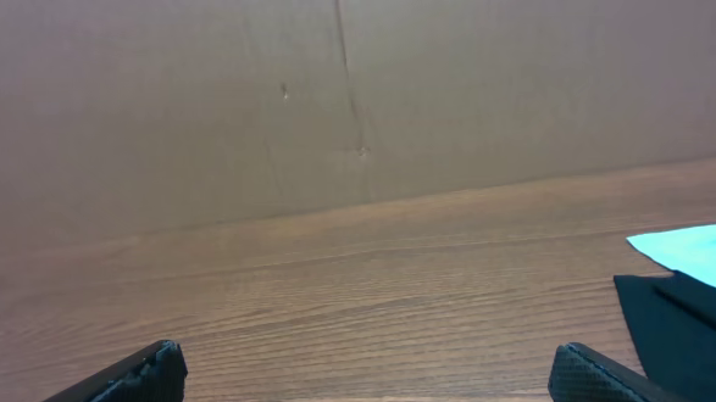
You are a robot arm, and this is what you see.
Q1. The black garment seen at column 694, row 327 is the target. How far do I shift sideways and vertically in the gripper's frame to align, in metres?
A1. right: 0.249; down: 0.130

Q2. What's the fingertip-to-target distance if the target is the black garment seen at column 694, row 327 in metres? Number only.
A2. 0.327

